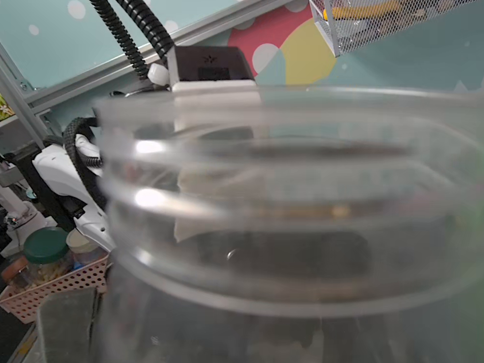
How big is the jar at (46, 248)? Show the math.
True size ≈ 10.5 cm
Edge pixels: (40, 228), (56, 277)
Size in the image = √((56 - 40)² + (277 - 228)²) = 52 px
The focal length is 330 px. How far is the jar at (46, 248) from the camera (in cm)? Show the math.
Distance from the camera = focal length × true size / size in the image = 330 × 10.5 / 52 = 66.6 cm
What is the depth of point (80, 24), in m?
0.554
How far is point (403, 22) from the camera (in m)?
0.470
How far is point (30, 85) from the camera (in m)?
0.583
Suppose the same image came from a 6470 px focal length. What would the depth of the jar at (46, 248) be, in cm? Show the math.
Distance from the camera = focal length × true size / size in the image = 6470 × 10.5 / 52 = 1306.4 cm
